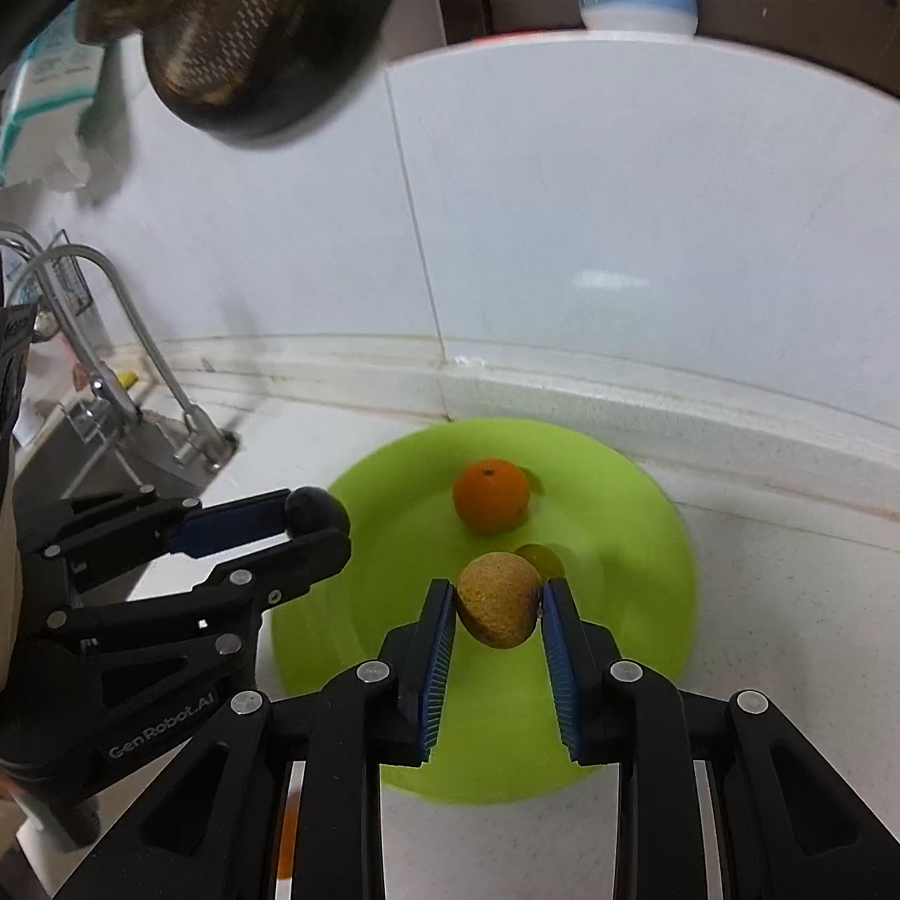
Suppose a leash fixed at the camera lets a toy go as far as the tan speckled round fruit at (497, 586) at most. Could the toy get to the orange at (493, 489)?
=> no
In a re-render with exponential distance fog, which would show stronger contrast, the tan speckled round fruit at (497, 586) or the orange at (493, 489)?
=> the tan speckled round fruit
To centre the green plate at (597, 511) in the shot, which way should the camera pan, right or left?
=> right
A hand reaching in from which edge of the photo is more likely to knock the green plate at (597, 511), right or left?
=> right
